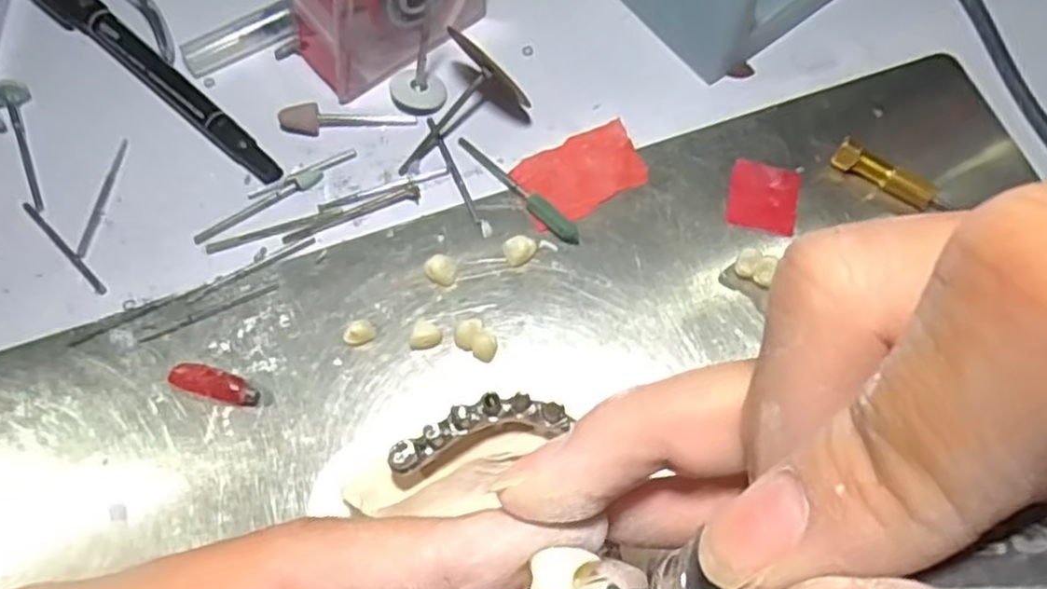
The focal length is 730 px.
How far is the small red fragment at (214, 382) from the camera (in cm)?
21.7
